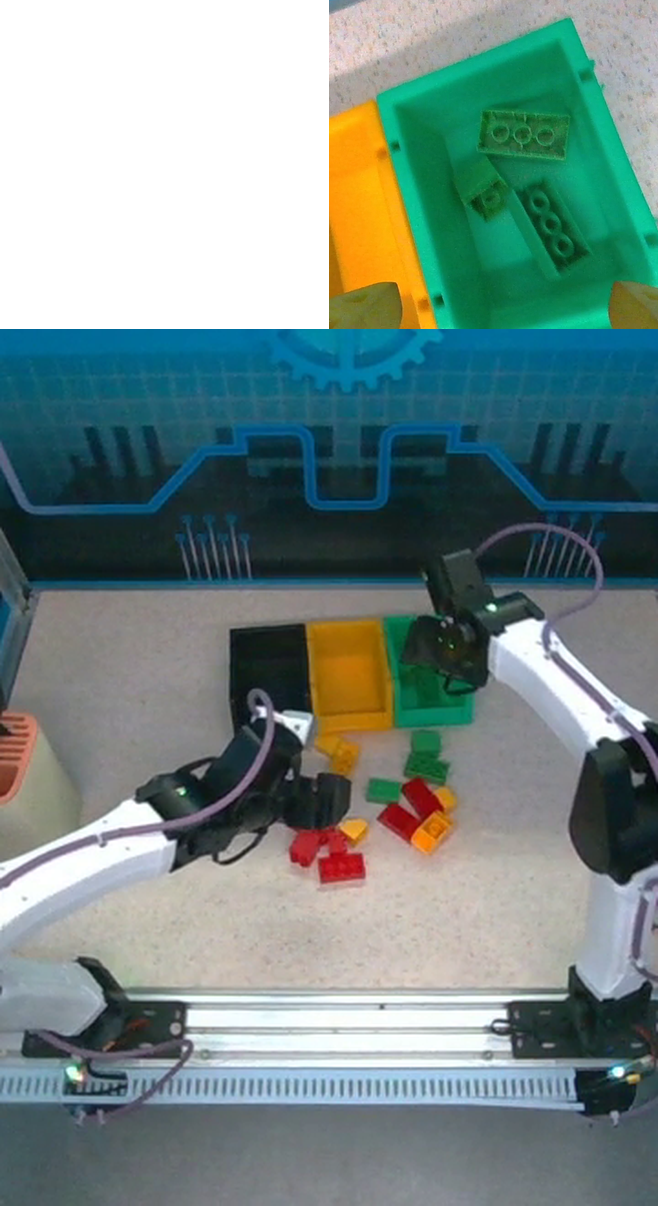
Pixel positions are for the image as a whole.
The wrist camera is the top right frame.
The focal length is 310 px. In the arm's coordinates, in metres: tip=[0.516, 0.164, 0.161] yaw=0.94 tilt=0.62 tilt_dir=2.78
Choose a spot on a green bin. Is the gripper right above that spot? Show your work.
Green bin: at (618, 188)
Going straight down, the gripper lands at: (537, 257)
Offset right in the picture ≈ 0.044 m
Offset up in the picture ≈ 0.040 m
Picture right, in the arm's axes = (cos(yaw), sin(yaw)) = (cos(0.94), sin(0.94)) = (0.590, 0.808)
Picture up, in the arm's axes = (-sin(yaw), cos(yaw)) = (-0.808, 0.590)
Move = offset right × picture right + offset up × picture up = 0.044 × (0.590, 0.808) + 0.040 × (-0.808, 0.590) = (-0.006, 0.059) m
Goal = tip + move = (0.516, 0.164) + (-0.006, 0.059) = (0.510, 0.223) m
Length of the move = √((-0.006)² + 0.059²) = 0.059 m
Lined up (within 0.02 m)? 0.059 ≥ 0.02, so no
